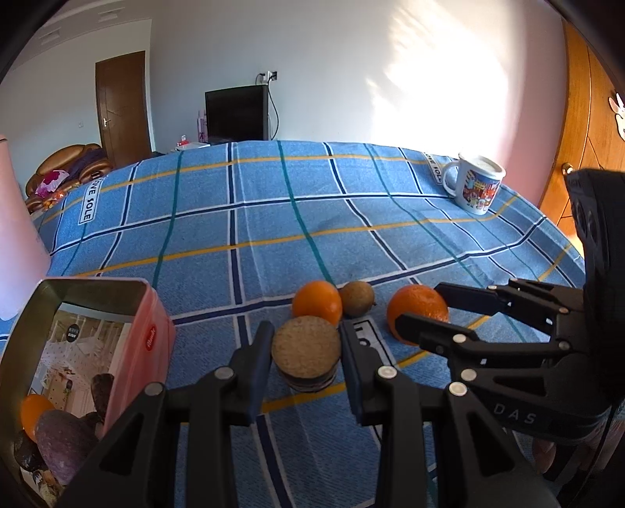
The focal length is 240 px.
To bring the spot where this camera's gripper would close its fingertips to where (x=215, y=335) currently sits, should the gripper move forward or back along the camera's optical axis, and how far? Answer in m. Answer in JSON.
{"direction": "forward", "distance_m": 0.024}

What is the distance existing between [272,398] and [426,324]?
0.323 feet

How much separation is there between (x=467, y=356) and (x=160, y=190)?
1.185ft

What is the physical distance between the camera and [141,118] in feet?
8.837

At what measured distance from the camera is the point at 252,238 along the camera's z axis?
243 millimetres

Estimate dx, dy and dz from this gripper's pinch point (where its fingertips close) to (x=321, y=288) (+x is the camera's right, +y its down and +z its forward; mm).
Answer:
(11, -21, 27)

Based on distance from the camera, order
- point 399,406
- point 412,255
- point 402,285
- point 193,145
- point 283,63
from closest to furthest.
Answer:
point 399,406 → point 402,285 → point 412,255 → point 283,63 → point 193,145

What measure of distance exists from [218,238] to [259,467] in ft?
0.695

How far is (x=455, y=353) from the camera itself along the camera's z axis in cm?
9.5

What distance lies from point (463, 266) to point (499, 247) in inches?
5.14

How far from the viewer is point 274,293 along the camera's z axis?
0.187 m

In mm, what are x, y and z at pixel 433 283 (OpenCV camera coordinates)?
(122, 15, 206)

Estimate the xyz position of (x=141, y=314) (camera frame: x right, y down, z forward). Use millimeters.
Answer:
(-92, 27, 110)

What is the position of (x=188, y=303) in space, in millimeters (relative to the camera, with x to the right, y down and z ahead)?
(-94, 28, 173)

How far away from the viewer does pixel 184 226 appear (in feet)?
0.827

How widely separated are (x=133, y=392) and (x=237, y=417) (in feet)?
0.233

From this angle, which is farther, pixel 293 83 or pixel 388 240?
pixel 293 83

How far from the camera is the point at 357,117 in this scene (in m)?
1.084

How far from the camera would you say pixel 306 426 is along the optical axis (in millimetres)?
113

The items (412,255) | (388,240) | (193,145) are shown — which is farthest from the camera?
(193,145)

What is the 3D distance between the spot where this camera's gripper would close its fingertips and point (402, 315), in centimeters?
5.9

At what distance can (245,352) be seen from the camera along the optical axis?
9.2cm

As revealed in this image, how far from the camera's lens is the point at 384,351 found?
15.4 cm

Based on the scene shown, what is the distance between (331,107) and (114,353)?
4.730ft

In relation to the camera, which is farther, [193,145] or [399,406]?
[193,145]

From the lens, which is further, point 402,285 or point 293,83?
point 293,83

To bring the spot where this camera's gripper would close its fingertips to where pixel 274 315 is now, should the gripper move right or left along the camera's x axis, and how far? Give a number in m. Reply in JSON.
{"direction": "left", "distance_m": 0.023}
